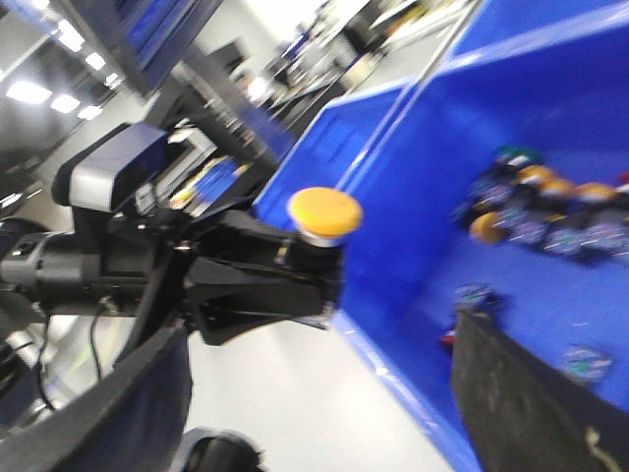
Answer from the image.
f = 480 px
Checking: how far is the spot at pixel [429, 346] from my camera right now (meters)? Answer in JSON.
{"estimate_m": 0.561}

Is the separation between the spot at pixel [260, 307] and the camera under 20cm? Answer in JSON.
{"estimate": false}

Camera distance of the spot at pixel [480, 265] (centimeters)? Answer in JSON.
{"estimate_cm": 57.6}

